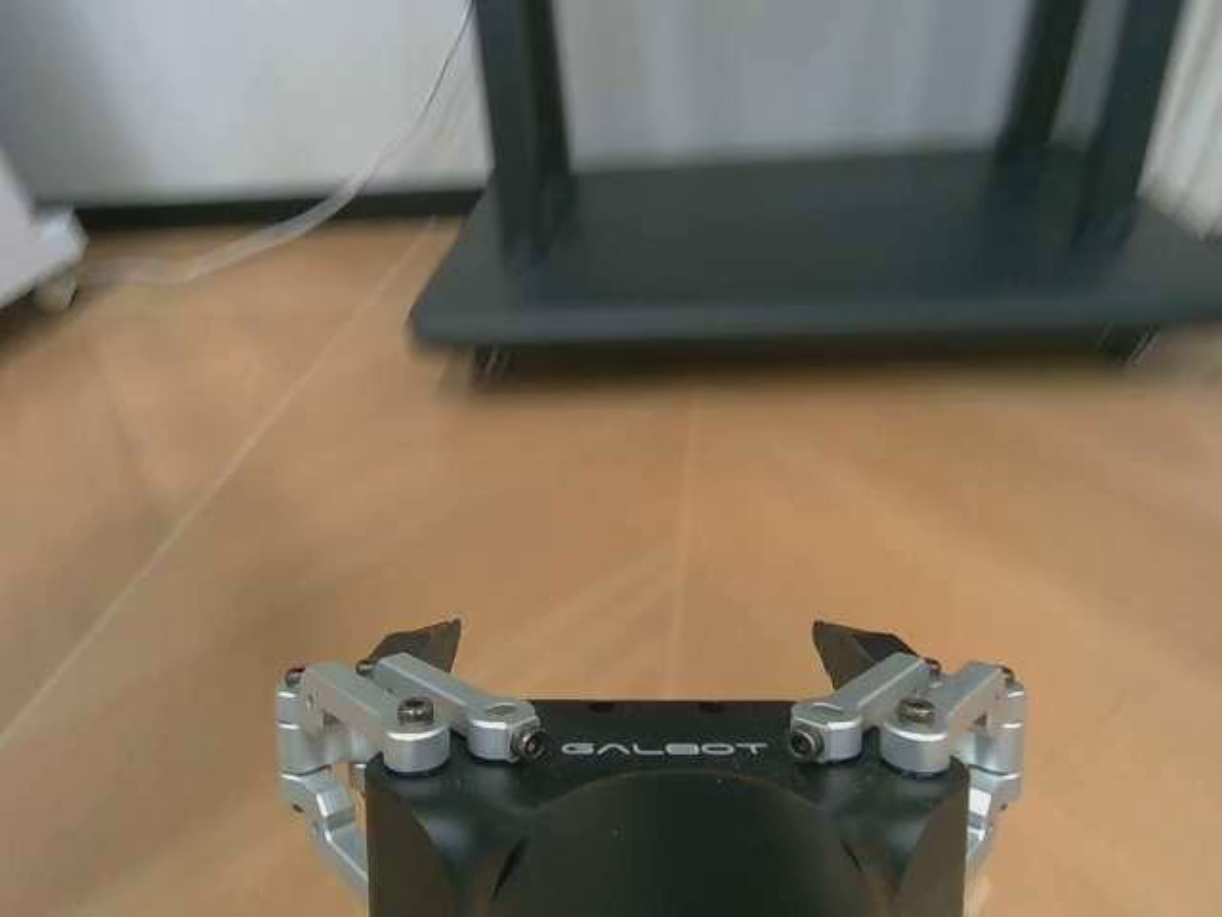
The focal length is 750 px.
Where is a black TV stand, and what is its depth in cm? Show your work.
Position in the image: (1028, 239)
Edge pixels: (493, 179), (1138, 179)
Size in pixels = 1138 − 493 = 645 px
True size ≈ 55.0 cm
Distance = focal length × true size / size in pixels = 750 × 55.0 / 645 = 64.0 cm
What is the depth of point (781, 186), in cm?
76.8
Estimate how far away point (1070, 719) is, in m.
0.382
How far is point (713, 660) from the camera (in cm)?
43.3
